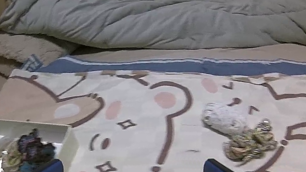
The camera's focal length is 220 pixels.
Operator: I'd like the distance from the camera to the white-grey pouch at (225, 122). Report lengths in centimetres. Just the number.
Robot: 34.1
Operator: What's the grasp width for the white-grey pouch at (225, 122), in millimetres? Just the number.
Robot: 48
